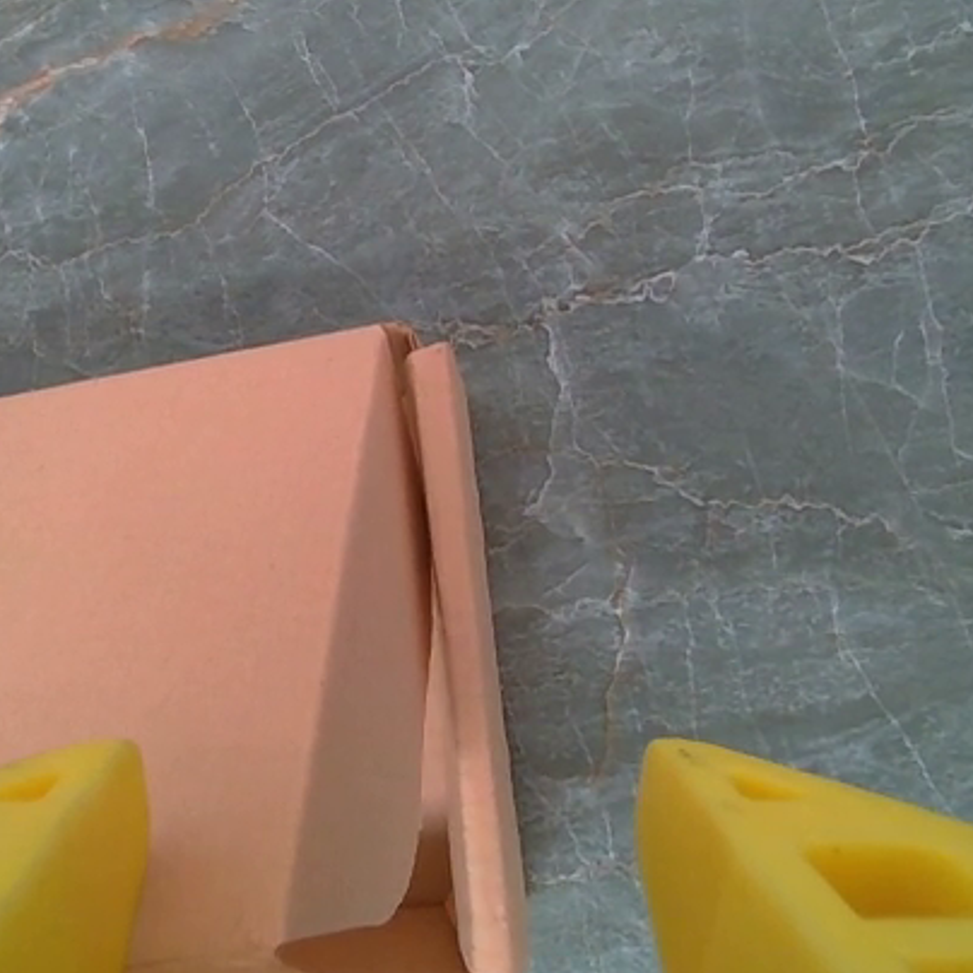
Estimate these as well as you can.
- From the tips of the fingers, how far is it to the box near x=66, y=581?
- 61 millimetres.
